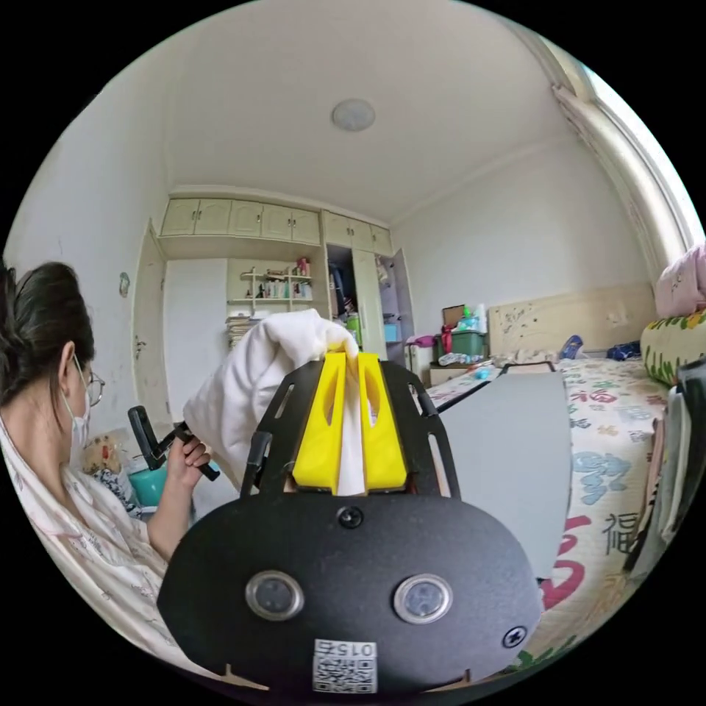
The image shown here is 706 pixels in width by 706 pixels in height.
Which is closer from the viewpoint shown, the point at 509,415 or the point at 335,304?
the point at 509,415

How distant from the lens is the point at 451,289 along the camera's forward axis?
2829 millimetres

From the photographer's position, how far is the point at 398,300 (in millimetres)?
3645

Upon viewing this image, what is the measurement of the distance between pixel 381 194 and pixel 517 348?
3073 millimetres

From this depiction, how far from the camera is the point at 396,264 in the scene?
3.60 metres

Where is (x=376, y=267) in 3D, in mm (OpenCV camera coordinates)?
(395, -1603, 3429)

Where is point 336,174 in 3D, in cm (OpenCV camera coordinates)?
(-24.0, -261.4, 227.4)

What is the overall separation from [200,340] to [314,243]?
223.4 cm

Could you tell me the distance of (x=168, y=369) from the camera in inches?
89.90

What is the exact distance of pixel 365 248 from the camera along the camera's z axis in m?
3.31

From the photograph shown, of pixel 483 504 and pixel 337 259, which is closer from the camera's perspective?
pixel 483 504

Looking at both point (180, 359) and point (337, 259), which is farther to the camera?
point (337, 259)

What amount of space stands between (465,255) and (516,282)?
2.787 ft

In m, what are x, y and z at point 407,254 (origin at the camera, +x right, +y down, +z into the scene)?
(0.962, -1.849, 3.365)

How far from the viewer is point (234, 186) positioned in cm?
204.2

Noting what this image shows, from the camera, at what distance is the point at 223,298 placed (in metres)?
2.71

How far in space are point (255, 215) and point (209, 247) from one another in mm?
787

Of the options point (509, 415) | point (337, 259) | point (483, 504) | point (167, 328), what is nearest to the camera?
point (483, 504)

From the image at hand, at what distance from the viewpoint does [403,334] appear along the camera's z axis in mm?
3622

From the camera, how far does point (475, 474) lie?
37.2cm

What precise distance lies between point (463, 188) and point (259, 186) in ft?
10.12

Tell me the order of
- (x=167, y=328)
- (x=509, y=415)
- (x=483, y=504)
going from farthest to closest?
(x=167, y=328), (x=509, y=415), (x=483, y=504)

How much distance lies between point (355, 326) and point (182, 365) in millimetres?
2686
